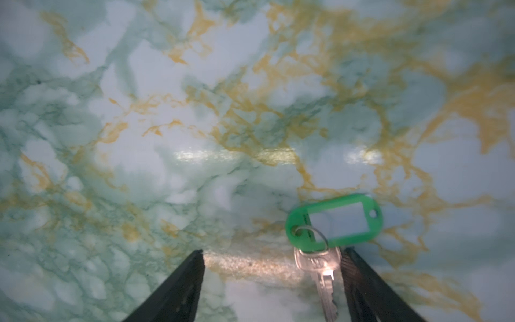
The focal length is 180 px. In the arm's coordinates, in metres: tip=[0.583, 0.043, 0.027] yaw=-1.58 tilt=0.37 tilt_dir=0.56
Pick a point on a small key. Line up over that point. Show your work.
Small key: pixel (320, 263)
Where the gripper would land: (274, 244)
Error right in the image ~ 0.026 m
Error up in the image ~ -0.007 m
Image right, in the arm's axes = (cos(yaw), sin(yaw)) = (cos(-1.58), sin(-1.58)) = (-0.009, -1.000)
Image up, in the arm's axes = (-sin(yaw), cos(yaw)) = (1.000, -0.009)
Move = error right * image right + error up * image up = 0.026 * (-0.009, -1.000) + (-0.007) * (1.000, -0.009) = (-0.007, -0.026) m
Goal = tip + move = (0.583, 0.043) + (-0.007, -0.026) = (0.576, 0.017) m
Distance to move = sqrt((-0.007)**2 + (-0.026)**2) = 0.027 m
Lined up to begin with (within 0.02 m)? 0.027 >= 0.02, so no
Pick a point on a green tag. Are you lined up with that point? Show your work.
Green tag: pixel (347, 218)
Where the gripper would land: (274, 244)
Error right in the image ~ 0.039 m
Error up in the image ~ 0.020 m
Image right, in the arm's axes = (cos(yaw), sin(yaw)) = (cos(-1.58), sin(-1.58)) = (-0.009, -1.000)
Image up, in the arm's axes = (-sin(yaw), cos(yaw)) = (1.000, -0.009)
Move = error right * image right + error up * image up = 0.039 * (-0.009, -1.000) + 0.020 * (1.000, -0.009) = (0.020, -0.039) m
Goal = tip + move = (0.583, 0.043) + (0.020, -0.039) = (0.603, 0.004) m
Distance to move = sqrt(0.020**2 + (-0.039)**2) = 0.044 m
Lined up (within 0.02 m)? 0.044 >= 0.02, so no
